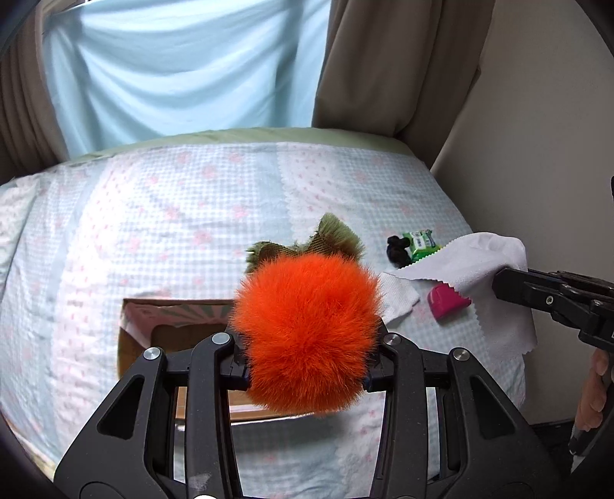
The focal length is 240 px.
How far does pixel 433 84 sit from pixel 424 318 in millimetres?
806

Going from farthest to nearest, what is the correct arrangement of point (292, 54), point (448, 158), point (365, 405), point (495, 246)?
point (448, 158), point (292, 54), point (365, 405), point (495, 246)

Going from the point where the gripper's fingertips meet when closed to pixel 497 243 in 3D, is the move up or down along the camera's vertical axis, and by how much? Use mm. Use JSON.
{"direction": "up", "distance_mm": 29}

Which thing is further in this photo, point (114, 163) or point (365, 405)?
point (114, 163)

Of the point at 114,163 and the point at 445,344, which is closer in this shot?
the point at 445,344

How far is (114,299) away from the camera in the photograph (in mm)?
350

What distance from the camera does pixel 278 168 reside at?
2.066 feet

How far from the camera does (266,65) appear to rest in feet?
2.44

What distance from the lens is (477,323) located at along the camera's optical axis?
0.43 m

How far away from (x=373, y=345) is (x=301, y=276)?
3.7cm

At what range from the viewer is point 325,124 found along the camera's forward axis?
840 millimetres

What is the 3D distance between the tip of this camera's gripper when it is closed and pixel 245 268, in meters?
0.35

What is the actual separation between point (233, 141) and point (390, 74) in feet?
1.88

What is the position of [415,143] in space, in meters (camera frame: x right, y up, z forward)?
(0.456, 0.389, 0.879)

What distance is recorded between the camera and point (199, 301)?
0.31 metres

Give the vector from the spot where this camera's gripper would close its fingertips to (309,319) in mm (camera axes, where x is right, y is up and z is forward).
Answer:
(1, 7, -56)

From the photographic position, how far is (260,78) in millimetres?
788

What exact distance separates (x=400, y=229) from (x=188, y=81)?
0.93 m

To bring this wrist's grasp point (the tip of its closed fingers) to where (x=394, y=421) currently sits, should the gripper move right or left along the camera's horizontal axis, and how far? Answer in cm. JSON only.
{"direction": "right", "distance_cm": 2.2}

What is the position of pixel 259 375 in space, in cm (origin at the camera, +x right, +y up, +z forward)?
(-1.6, -4.6, 6.6)

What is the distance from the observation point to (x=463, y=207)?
2.617 feet

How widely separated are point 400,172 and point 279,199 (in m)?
0.41

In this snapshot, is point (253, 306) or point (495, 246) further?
point (495, 246)

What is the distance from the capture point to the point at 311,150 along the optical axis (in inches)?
27.29

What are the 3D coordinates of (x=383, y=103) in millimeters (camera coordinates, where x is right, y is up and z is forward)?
(273, 474, 727)

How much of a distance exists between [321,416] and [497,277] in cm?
35.4

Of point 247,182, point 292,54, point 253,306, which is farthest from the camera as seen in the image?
point 292,54
